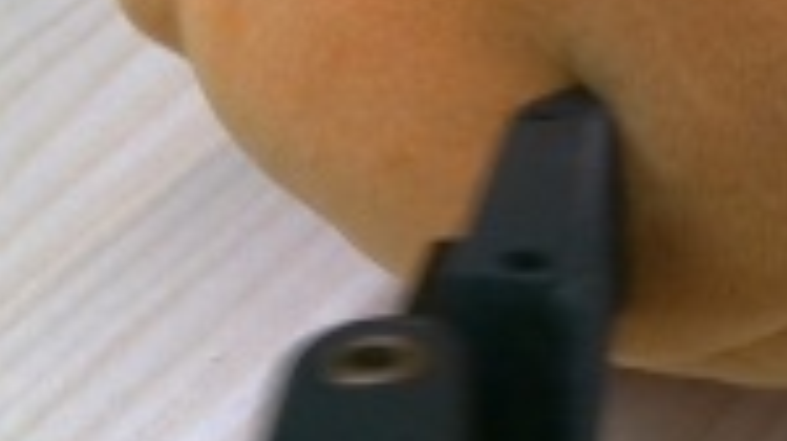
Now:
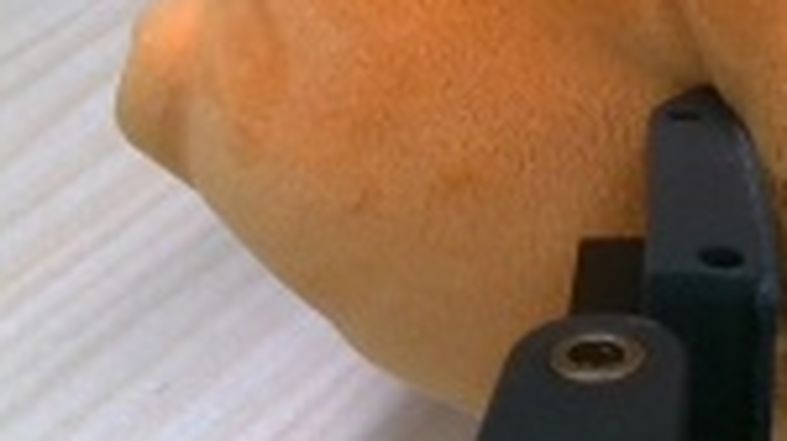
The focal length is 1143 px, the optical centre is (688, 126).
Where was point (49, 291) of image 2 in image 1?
[101, 261]
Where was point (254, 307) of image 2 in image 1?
[313, 266]
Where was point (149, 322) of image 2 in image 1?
[204, 289]
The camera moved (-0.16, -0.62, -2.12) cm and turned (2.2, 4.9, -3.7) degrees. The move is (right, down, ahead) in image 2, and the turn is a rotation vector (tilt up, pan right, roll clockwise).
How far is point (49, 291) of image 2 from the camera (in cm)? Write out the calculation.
Match in image 1: (101, 261)
Lens distortion: small
With the camera's turn undone = (101, 261) rotated by (-2.2, -4.9, 3.7) degrees = (-41, 270)
Shift in x = -41 - 49 = -90 px
Pixels from centre = -41 - 688 = -729 px
Depth = (focal length * move right - pixels from centre * move ahead) / shift = (1143 * (-0.16) - (-729) * (-2.12)) / (-90) = (-182.88 - 1545.48) / (-90) = -1728.36 / (-90) = 19.2 cm
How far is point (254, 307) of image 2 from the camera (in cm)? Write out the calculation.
Match in image 1: (313, 266)
Lens distortion: small
With the camera's turn undone = (313, 266) rotated by (-2.2, -4.9, 3.7) degrees = (189, 287)
Shift in x = 189 - 254 = -65 px
Pixels from centre = 189 - 688 = -499 px
Depth = (focal length * move right - pixels from centre * move ahead) / shift = (1143 * (-0.16) - (-499) * (-2.12)) / (-65) = (-182.88 - 1057.88) / (-65) = -1240.76 / (-65) = 19.1 cm
